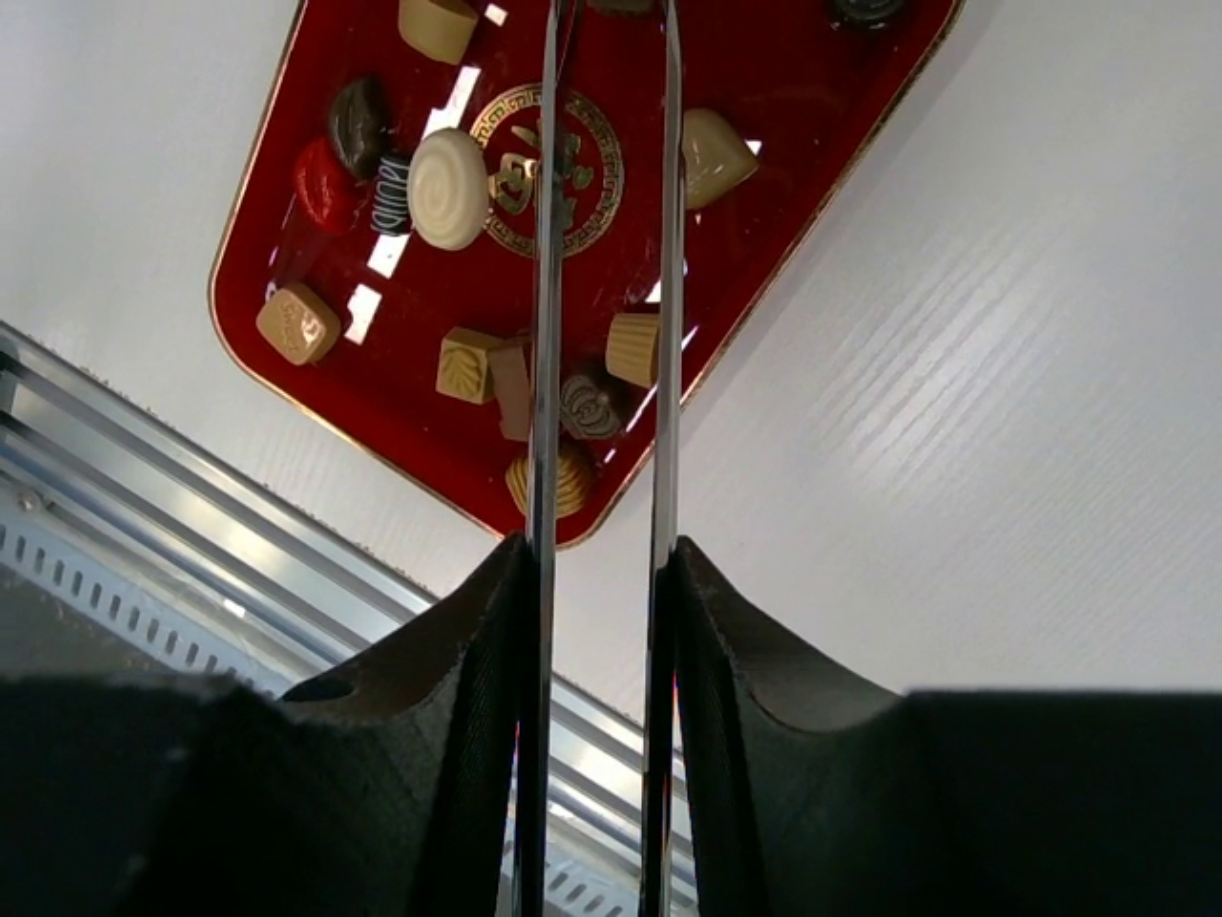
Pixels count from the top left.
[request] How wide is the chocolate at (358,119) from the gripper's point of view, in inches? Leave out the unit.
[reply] 0.7
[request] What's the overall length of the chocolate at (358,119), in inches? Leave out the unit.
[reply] 1.2
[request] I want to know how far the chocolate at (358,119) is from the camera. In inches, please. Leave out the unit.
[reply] 9.5
